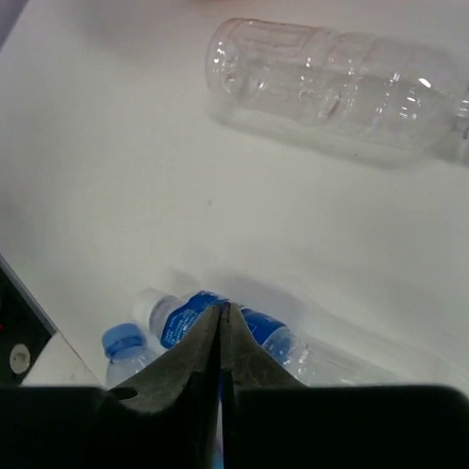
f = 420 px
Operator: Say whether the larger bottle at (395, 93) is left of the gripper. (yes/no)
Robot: No.
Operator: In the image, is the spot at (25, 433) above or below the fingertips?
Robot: Below.
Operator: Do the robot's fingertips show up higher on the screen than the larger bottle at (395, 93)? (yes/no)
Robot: No.
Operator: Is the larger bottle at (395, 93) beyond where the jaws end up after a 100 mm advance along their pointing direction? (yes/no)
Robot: Yes.
